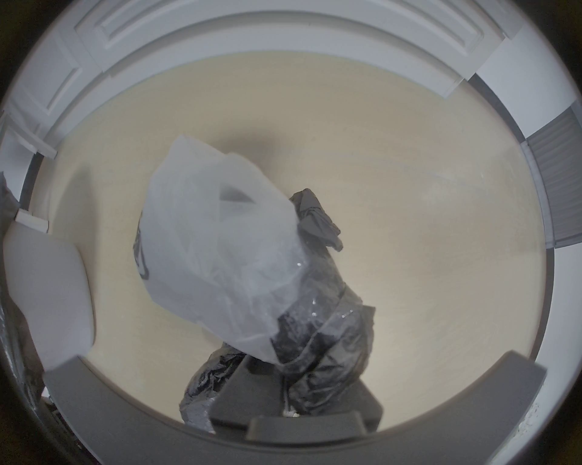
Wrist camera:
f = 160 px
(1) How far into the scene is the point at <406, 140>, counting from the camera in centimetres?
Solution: 16.2cm
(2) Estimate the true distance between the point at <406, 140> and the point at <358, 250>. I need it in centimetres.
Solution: 17.0cm
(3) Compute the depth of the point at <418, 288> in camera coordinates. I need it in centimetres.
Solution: 13.1cm
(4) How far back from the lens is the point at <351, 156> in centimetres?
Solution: 15.0cm
